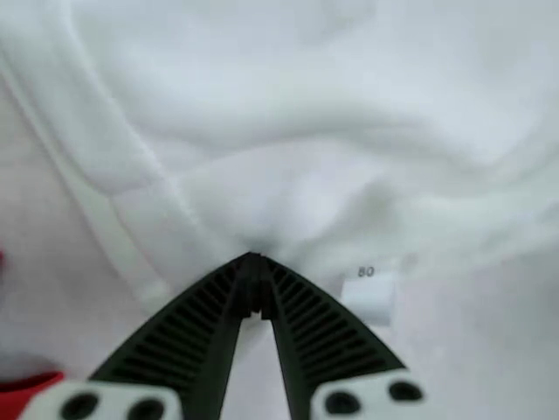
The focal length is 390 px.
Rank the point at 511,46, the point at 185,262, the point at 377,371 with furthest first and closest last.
the point at 185,262 → the point at 511,46 → the point at 377,371

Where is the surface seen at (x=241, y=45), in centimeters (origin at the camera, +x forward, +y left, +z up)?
(10.1, 1.0, 4.2)

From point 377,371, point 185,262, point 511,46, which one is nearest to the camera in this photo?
point 377,371

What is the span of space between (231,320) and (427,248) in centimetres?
6.1

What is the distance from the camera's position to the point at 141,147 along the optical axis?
0.110m

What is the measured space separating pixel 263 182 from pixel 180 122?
28mm

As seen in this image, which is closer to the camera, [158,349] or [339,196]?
[158,349]

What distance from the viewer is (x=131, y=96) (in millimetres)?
105

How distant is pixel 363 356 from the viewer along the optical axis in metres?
0.083

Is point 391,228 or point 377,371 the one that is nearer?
point 377,371

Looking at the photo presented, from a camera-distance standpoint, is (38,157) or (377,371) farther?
(38,157)

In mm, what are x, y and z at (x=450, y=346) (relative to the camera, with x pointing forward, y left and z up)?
(129, -56, -45)

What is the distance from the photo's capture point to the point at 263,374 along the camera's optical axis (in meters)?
0.134

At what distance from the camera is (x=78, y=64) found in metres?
0.103

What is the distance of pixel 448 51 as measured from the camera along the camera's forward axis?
101 mm

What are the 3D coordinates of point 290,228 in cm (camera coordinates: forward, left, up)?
(11.9, -0.4, -0.6)

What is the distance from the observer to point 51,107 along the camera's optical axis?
106mm

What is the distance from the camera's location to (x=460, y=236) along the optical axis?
0.116 m

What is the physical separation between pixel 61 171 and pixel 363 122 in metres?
0.085

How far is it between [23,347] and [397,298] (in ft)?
0.408

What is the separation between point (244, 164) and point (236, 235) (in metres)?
0.023

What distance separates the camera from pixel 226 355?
3.76 inches
